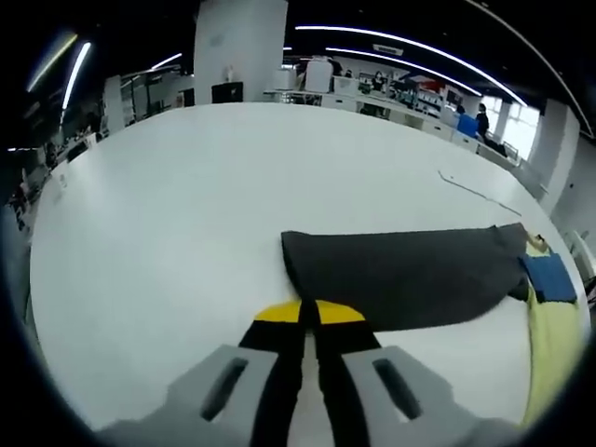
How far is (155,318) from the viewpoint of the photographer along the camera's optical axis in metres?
0.102

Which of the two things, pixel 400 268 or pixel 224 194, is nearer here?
pixel 400 268

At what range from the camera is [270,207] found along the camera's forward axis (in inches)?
8.51

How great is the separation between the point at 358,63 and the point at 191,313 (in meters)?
6.415

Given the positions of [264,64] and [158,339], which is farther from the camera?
[264,64]

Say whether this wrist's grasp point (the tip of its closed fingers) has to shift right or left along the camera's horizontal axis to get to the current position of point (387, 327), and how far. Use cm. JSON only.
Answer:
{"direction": "right", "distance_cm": 6.0}

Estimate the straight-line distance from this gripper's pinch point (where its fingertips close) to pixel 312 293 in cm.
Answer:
1.1

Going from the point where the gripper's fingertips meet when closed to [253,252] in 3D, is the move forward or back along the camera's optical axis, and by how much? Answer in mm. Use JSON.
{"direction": "forward", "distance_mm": 41}

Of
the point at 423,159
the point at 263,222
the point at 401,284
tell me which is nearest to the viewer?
the point at 401,284

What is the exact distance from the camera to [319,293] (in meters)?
0.134

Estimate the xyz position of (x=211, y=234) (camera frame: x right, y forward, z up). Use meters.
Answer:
(-0.094, 0.177, -0.014)

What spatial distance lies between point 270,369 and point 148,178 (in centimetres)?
36.3

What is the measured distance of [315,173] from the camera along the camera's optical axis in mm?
287

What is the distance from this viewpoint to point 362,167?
1.058ft

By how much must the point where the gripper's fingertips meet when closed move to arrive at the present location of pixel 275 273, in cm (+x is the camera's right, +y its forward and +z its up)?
(-2.3, 2.6, 0.8)

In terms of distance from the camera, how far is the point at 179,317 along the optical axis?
0.109 metres

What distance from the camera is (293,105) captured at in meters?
0.853

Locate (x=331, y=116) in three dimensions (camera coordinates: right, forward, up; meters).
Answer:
(0.090, 0.672, 0.391)

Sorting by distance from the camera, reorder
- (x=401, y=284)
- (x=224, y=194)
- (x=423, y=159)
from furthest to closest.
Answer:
1. (x=423, y=159)
2. (x=224, y=194)
3. (x=401, y=284)

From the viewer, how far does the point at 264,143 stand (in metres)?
0.381

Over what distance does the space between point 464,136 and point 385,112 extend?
264.6 cm

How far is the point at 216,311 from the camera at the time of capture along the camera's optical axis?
11.9cm

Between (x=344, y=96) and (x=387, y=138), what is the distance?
1.597m

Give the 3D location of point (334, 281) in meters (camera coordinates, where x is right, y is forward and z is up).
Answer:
(0.021, 0.144, -0.047)

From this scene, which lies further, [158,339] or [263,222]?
[263,222]

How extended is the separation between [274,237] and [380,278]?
10.2 cm

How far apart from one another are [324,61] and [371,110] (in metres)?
2.660
